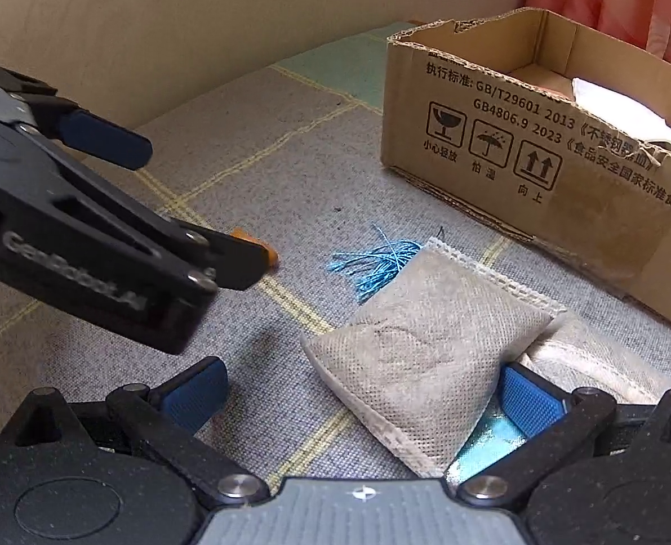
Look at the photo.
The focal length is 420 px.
Query: farther from camera: pixel <499, 155> than pixel <79, 303>?
Result: yes
Query: How far is pixel <251, 13> from pixel <231, 66>?
Result: 5.1cm
Query: Is pixel <516, 58> at less than 68cm from the camera?
Result: yes
